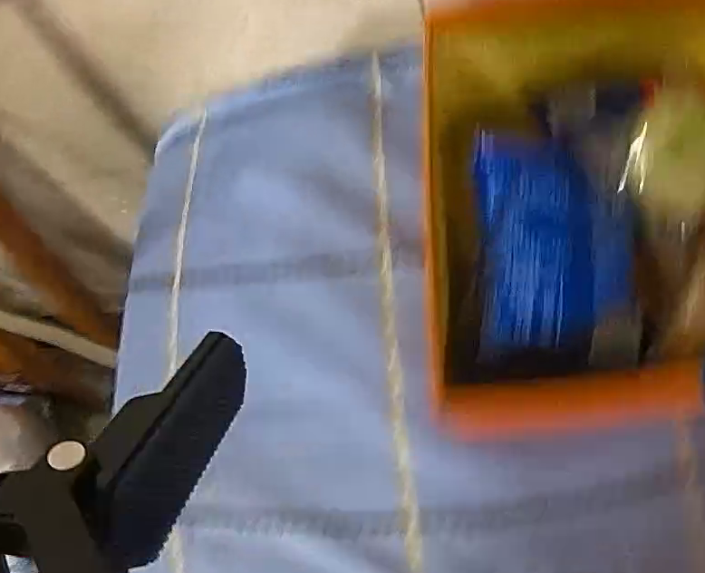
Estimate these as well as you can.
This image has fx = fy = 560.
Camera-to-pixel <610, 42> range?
27.6 cm
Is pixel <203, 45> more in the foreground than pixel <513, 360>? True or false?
false
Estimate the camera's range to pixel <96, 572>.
5.6 cm
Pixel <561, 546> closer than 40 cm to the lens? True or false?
true
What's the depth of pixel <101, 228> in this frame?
68.0 cm
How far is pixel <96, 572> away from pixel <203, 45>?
40.6 cm
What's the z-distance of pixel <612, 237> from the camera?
21.3 cm
